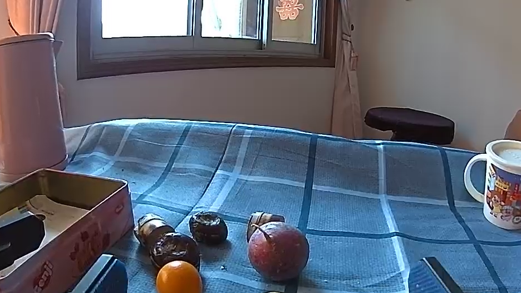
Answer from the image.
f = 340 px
If the camera photo were rotated 360 degrees, which side of the white printed mug seen at (517, 166) would the large reddish-brown round fruit seen at (276, 247) appear on: left or right?
[A] left [B] right
=> A
If this photo were printed on thin paper and held up to a light, would the dark stool seen at (409, 124) look to the right or left of the large reddish-brown round fruit seen at (276, 247) when seen from the back?
[A] left [B] right
=> A
Flicking between left and right images of a stereo camera here, which would appear to jump less: the large reddish-brown round fruit seen at (276, 247) or the dark stool seen at (409, 124)?
[A] the large reddish-brown round fruit [B] the dark stool
=> B
Would a gripper entering from the right border of the photo reach the dark stool seen at (409, 124) sooner than one entering from the left border?
[A] no [B] yes
=> B
